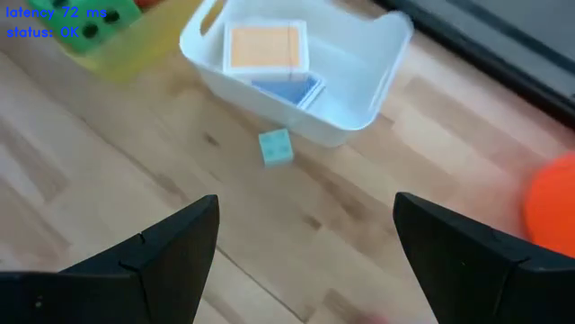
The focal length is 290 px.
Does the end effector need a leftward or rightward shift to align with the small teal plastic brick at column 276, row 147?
Left
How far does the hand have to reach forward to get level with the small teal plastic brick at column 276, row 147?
20.1 cm
